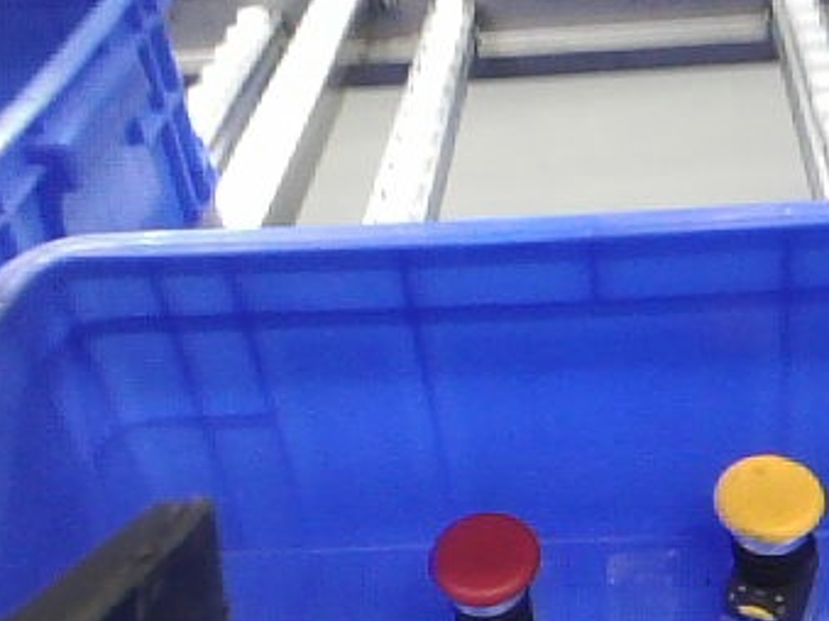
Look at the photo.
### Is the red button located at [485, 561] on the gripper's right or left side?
left

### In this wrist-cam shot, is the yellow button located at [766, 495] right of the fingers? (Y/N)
Y

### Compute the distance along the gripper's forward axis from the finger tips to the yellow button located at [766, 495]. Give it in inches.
10.4 in

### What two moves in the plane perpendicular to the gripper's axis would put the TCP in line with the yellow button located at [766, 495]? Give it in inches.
right by 2.6 in, down by 6.2 in

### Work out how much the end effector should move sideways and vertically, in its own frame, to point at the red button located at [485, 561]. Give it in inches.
left by 1.2 in, down by 6.9 in

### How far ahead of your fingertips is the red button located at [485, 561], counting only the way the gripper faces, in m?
0.252 m

